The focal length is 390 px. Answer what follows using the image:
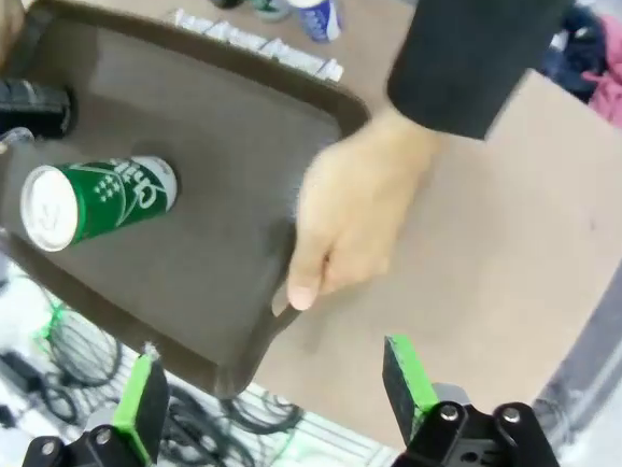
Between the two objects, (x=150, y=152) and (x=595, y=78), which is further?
(x=595, y=78)

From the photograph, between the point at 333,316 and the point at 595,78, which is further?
the point at 595,78

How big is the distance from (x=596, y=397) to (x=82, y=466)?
194.0cm

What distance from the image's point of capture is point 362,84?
47.6 cm

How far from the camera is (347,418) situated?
1.859ft

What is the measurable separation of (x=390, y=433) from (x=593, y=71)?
132.9 centimetres

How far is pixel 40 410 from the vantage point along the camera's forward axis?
863 millimetres

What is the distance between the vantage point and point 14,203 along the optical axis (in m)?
0.357

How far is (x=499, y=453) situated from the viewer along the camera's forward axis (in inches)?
3.30

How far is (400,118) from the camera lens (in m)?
0.230

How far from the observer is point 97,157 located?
0.332 metres

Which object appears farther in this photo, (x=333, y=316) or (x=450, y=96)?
(x=333, y=316)

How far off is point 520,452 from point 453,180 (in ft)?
1.441

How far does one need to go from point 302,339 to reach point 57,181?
428mm

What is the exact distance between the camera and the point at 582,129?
0.432m

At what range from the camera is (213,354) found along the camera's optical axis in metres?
0.364

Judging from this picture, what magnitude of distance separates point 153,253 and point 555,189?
1.631ft

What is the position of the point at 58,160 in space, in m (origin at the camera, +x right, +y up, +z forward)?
(-0.257, 0.077, 0.337)

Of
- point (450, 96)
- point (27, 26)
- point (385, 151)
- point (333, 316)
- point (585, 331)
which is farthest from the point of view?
point (585, 331)

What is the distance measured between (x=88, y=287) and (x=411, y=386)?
0.373 metres

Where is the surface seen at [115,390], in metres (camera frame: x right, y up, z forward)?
(-0.484, -0.385, 0.830)

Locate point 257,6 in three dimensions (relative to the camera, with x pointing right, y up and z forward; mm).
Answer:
(-64, 278, 420)

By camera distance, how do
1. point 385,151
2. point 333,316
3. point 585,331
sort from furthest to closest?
1. point 585,331
2. point 333,316
3. point 385,151
